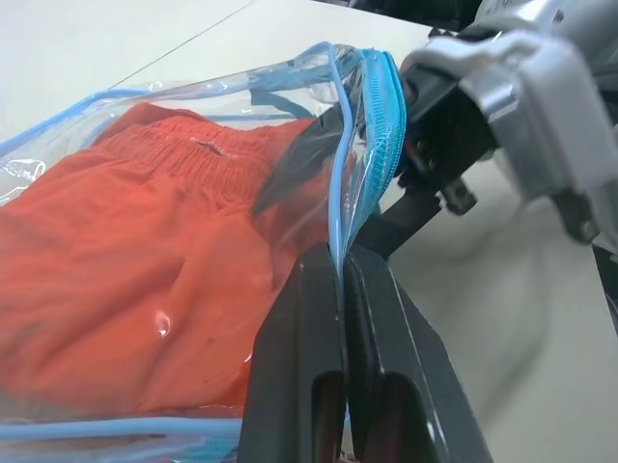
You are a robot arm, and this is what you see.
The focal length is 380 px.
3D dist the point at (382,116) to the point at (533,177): 55 mm
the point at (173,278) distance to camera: 128 mm
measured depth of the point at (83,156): 165 mm
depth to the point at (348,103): 129 mm
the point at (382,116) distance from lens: 112 mm
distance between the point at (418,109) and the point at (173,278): 105 mm
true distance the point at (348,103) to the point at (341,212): 52 mm
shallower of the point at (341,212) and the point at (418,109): the point at (341,212)
